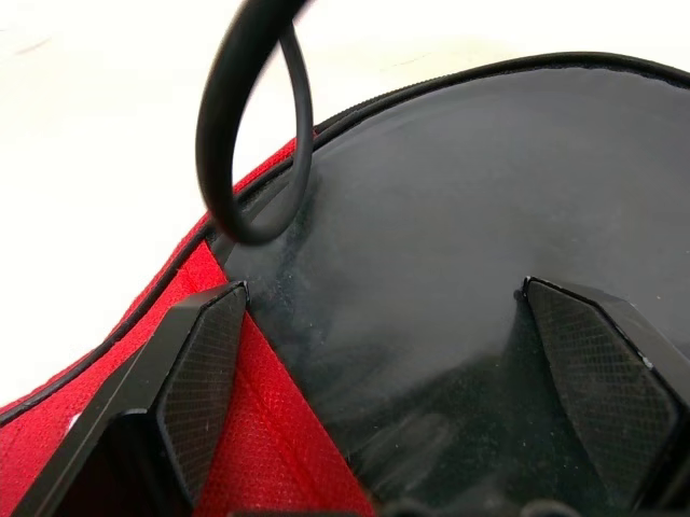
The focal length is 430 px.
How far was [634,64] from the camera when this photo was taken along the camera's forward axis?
0.455ft

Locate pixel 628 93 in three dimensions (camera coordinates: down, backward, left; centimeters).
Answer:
(-5.1, -12.9, -8.9)

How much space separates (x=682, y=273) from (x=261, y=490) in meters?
0.109

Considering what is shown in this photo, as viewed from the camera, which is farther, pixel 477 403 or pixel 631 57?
pixel 631 57

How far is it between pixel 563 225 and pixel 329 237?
6.1 cm

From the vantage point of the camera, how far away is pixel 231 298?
9.1 cm

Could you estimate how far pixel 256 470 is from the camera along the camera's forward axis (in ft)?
0.273

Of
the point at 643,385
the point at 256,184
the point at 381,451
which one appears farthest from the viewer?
the point at 256,184

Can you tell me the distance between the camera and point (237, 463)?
0.276 feet

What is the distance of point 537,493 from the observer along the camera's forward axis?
0.081m

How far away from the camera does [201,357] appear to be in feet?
0.240

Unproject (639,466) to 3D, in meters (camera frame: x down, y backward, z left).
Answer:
(0.032, -0.064, -0.046)

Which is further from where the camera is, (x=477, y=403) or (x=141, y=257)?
(x=141, y=257)

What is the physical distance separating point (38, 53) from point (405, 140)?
0.715 feet

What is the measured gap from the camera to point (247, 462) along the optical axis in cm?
8.4

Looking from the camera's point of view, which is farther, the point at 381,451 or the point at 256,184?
the point at 256,184

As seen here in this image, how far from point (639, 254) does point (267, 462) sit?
4.00 inches

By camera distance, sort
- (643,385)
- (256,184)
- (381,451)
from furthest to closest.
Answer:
(256,184) > (381,451) > (643,385)

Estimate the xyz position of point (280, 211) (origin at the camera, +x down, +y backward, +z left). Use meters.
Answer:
(-0.013, -0.117, 0.016)

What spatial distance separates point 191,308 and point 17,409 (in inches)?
2.97

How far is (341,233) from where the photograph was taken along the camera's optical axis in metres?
0.115

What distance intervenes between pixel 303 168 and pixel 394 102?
0.129ft

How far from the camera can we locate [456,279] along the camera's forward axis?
0.105m
